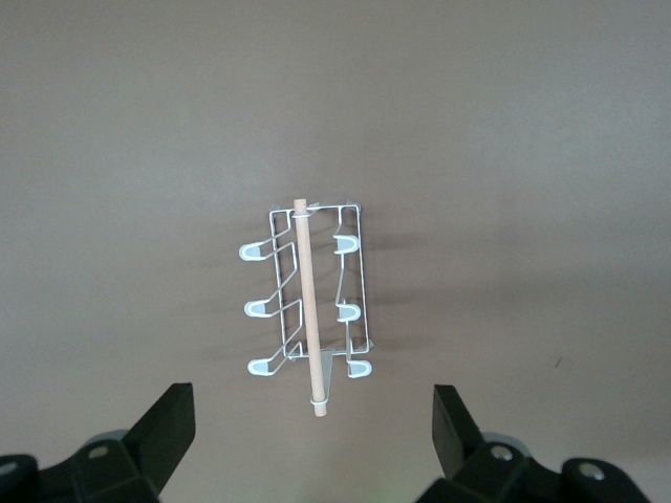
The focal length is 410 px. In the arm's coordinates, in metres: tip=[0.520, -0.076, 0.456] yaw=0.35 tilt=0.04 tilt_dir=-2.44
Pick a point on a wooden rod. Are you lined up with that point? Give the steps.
Wooden rod: pixel (299, 203)
Going straight down, the gripper lands at: (343, 266)
Offset right in the picture ≈ -0.041 m
Offset up in the picture ≈ 0.091 m
Picture right, in the arm's axes = (cos(yaw), sin(yaw)) = (cos(0.35), sin(0.35)) = (0.939, 0.343)
Picture up, in the arm's axes = (-sin(yaw), cos(yaw)) = (-0.343, 0.939)
Move = offset right × picture right + offset up × picture up = -0.041 × (0.939, 0.343) + 0.091 × (-0.343, 0.939) = (-0.070, 0.071) m
New position = tip + move = (0.520, -0.076) + (-0.070, 0.071) = (0.450, -0.005) m
Length of the move = √((-0.070)² + 0.071²) = 0.100 m
Lined up (within 0.02 m)? 0.100 ≥ 0.02, so no
